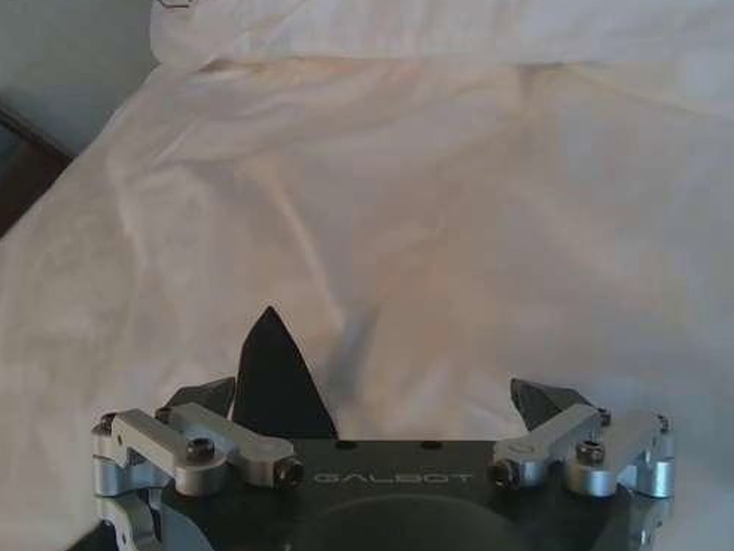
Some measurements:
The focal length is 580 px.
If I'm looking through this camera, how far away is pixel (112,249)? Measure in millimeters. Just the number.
681
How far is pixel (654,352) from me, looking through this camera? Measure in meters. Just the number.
0.205
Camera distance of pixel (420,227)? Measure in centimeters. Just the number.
33.4
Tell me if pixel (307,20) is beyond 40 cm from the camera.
yep
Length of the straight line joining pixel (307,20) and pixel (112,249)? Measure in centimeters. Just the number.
35.7
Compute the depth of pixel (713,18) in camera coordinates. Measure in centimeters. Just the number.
21.8
